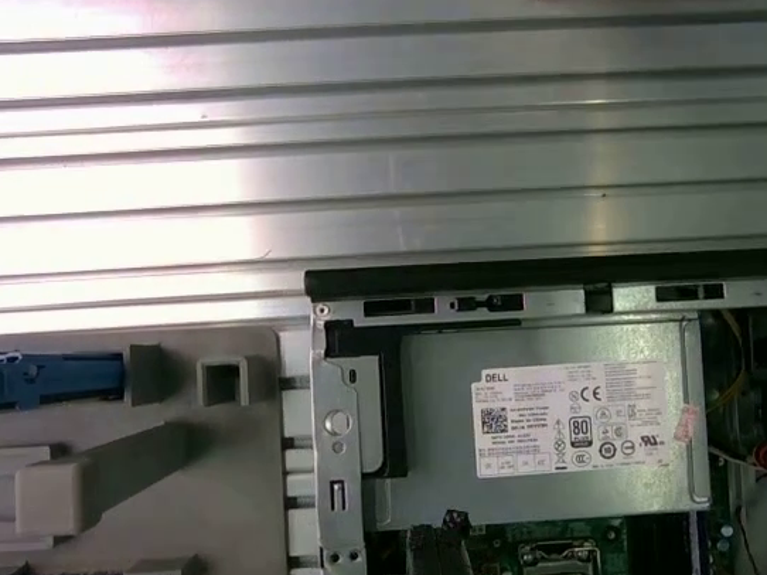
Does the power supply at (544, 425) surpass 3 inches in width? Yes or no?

yes

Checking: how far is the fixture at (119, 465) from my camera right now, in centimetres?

27.0 centimetres

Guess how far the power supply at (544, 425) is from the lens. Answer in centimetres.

22.0 centimetres

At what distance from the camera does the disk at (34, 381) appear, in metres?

0.248 metres

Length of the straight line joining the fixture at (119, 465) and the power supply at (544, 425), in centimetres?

20.2 centimetres

